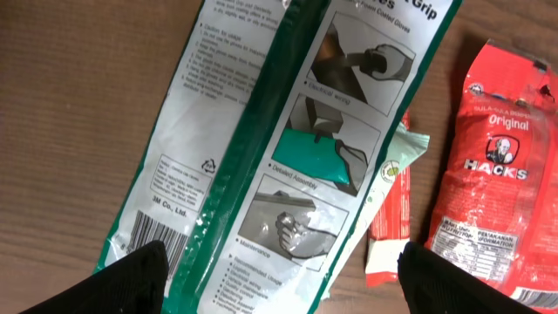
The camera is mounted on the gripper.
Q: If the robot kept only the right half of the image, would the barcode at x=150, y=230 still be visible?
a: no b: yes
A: a
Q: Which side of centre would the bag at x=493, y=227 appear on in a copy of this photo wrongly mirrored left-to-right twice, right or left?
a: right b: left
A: a
